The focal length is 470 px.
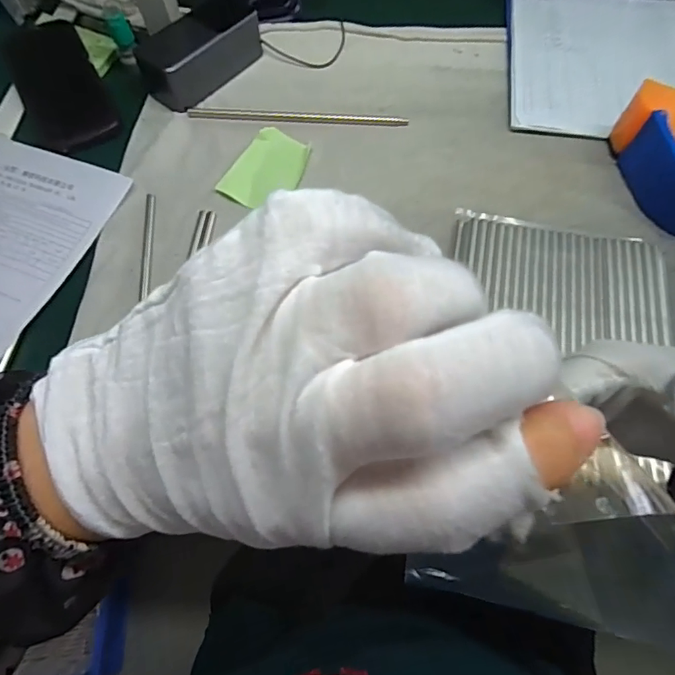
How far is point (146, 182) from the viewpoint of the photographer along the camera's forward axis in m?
0.46

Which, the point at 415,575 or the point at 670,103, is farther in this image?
the point at 670,103

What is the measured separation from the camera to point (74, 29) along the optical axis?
1.827 ft

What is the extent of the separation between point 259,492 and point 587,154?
0.51 metres

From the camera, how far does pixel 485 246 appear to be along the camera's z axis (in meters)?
0.41

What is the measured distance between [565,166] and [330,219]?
458mm

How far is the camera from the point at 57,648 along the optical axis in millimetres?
896

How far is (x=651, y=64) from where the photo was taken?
1.703 ft

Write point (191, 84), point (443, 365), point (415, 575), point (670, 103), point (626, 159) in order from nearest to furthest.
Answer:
point (443, 365) < point (415, 575) < point (670, 103) < point (626, 159) < point (191, 84)

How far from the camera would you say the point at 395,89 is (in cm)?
52.5

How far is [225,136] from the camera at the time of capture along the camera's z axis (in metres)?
0.49

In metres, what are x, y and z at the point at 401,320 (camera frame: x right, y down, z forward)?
(0.012, -0.003, 0.085)

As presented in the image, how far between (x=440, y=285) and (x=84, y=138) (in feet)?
1.73

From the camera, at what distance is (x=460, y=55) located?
1.807 ft

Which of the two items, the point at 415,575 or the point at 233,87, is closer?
the point at 415,575

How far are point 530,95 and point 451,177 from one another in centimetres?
14.9

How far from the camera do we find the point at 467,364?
3.02 inches

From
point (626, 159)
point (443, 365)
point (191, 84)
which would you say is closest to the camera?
point (443, 365)

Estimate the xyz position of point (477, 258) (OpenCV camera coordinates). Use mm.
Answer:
(123, -69, 402)

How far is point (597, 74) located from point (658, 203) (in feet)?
0.63

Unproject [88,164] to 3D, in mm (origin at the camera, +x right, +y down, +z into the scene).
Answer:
(-238, -167, 472)

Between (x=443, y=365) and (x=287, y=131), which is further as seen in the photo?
(x=287, y=131)

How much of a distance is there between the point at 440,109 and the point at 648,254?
25.8 cm
